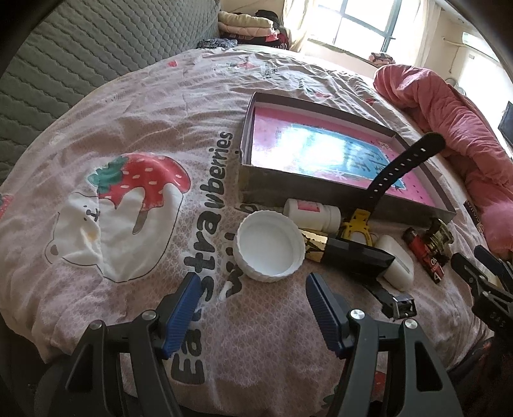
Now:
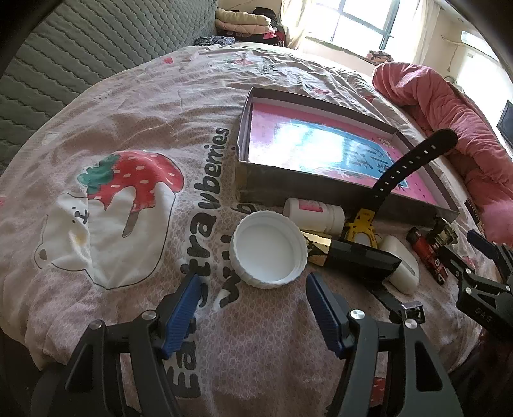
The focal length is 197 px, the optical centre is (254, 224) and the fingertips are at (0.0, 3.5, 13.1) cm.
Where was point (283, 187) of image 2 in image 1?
[283, 188]
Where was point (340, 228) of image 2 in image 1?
[336, 227]
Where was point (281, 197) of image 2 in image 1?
[281, 198]
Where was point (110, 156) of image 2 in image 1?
[118, 157]
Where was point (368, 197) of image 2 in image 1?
[364, 198]
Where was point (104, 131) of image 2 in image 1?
[111, 133]
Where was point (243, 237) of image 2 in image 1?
[245, 234]
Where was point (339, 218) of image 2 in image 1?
[335, 217]
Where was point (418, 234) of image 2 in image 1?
[414, 233]
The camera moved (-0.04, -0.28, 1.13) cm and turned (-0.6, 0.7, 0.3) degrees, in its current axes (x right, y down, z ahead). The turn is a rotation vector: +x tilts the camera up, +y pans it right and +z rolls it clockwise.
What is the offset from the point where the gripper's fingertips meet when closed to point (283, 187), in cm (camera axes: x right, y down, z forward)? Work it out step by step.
Match in image 1: (283, 188)
Lens distortion: small
Corrected for the turn = (283, 188) rotated by (0.6, -0.7, -0.3) degrees = (280, 186)
Shift in x = 280 - 283 = -3 px, too small to triangulate
Depth ~ 14.7 cm
Right of the camera = (x - centre x) * depth / focal length = (283 - 254) * 14.7 / 197 = 2.2 cm
Down from the camera = (y - centre y) * depth / focal length = (187 - 224) * 14.7 / 197 = -2.8 cm
Offset = (right, down, depth) - fingertips = (2.2, -2.8, 14.7) - (0.0, 3.5, 13.1) = (2.2, -6.3, 1.6) cm
Between the fingers? no
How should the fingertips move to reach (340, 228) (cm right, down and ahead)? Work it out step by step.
Match in image 1: (336, 227)
Lens distortion: small
Corrected for the turn = (336, 227) rotated by (0.6, -0.7, -0.3) degrees = (333, 225)
Shift in x = 333 - 340 = -7 px, too small to triangulate
Depth ~ 14.8 cm
Right of the camera ~ 6.9 cm
Down from the camera ~ 0.3 cm
Offset = (right, down, depth) - fingertips = (6.9, 0.3, 14.8) - (0.0, 3.5, 13.1) = (6.9, -3.2, 1.7) cm
Between the fingers? no
